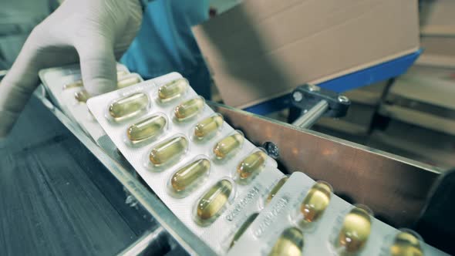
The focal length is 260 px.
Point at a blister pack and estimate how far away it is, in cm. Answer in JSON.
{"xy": [187, 155], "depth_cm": 13.3}
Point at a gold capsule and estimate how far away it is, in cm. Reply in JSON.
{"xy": [214, 202], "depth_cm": 11.3}
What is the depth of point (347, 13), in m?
0.20
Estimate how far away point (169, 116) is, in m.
0.14
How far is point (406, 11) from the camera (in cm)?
18.8
